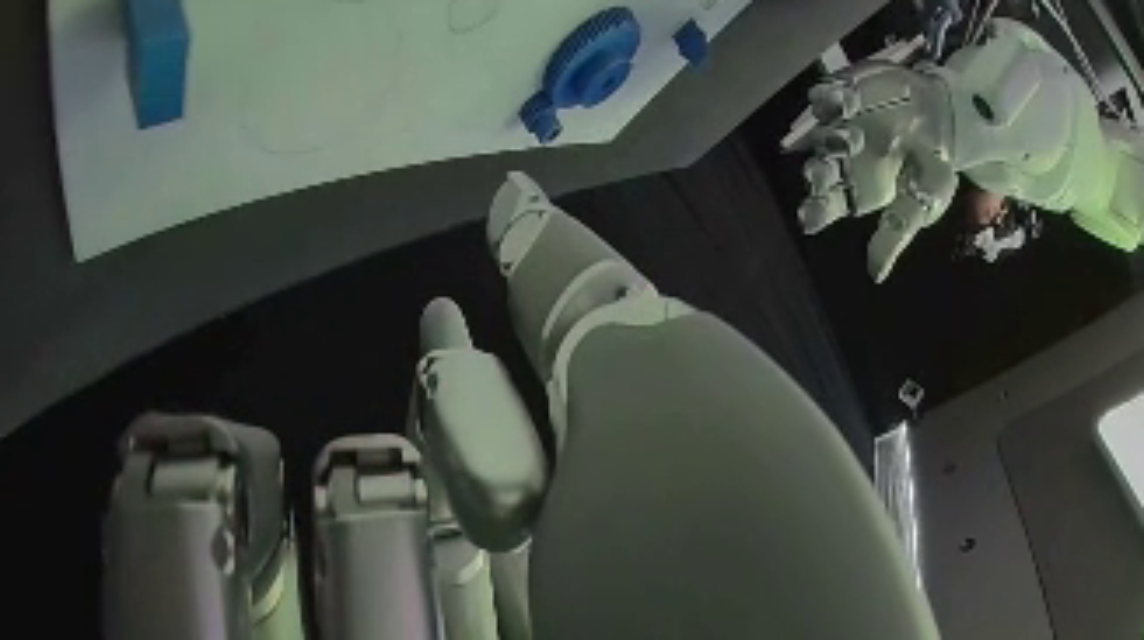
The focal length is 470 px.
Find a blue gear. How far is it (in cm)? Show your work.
Pixel: (596, 54)
Endpoints: (551, 104), (635, 19)
Size in pixels = √((635 − 551)² + (104 − 19)²) = 120 px
Physical size ≈ 5.9 cm
Distance from the camera = focal length × physical size ÷ size in pixels = 470 × 5.9 ÷ 120 = 23.1 cm
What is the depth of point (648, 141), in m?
0.504
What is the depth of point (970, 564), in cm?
155.9
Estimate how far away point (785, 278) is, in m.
2.244
